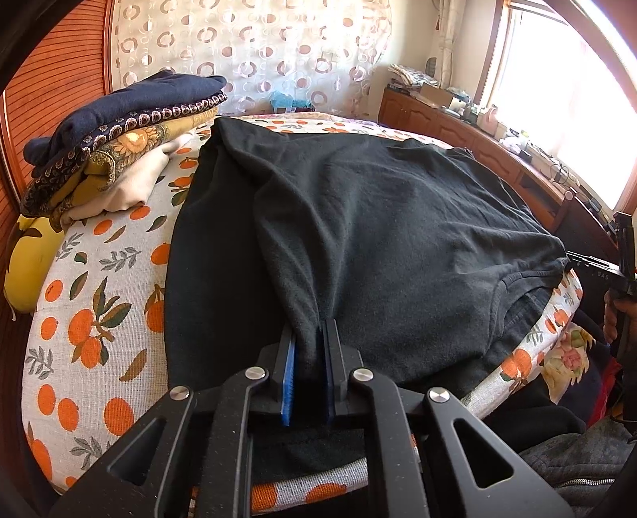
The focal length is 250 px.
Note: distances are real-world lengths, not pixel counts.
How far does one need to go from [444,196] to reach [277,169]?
180 mm

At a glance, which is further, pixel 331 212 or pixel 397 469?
pixel 331 212

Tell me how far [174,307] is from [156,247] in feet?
0.197

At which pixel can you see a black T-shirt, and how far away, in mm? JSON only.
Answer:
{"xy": [378, 222], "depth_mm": 188}

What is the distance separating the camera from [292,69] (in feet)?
5.093

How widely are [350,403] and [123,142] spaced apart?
23.8cm

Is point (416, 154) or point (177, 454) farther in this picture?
point (416, 154)

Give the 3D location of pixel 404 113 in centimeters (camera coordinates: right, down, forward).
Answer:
(72.6, -121.6, 172.0)

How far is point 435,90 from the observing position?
142.0 cm

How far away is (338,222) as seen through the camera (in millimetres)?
171

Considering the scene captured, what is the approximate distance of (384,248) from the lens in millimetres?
168

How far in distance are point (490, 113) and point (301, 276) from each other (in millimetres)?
1935

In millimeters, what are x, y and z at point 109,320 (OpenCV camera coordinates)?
(-127, 36, 107)

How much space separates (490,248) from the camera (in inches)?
7.93

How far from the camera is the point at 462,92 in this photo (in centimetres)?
142.0

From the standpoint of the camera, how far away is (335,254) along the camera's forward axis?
14.7cm

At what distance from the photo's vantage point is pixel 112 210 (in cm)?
16.2

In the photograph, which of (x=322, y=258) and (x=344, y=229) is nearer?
(x=322, y=258)
